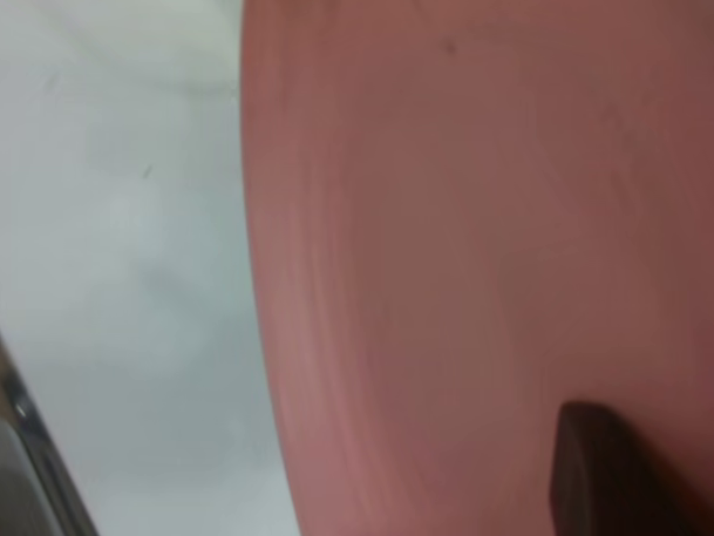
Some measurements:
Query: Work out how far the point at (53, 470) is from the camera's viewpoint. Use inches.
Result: 13.0 inches or so.
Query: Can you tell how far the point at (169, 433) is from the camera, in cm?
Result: Depth: 33.6 centimeters.
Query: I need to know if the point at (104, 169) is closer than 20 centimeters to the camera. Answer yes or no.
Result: no
